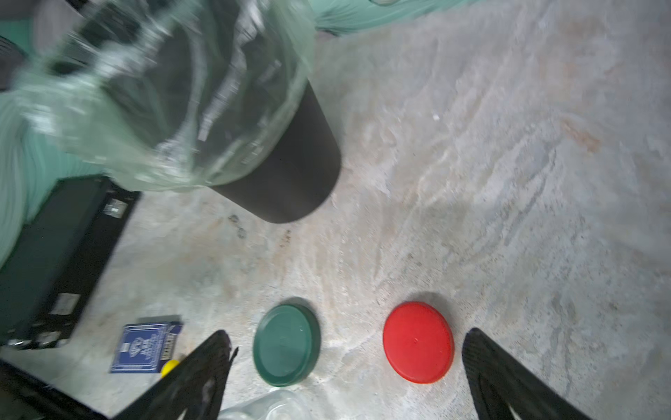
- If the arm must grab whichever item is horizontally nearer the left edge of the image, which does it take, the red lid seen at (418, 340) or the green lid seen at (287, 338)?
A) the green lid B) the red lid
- A) the green lid
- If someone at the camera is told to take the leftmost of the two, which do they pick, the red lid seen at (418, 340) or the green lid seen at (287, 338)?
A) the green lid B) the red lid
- A) the green lid
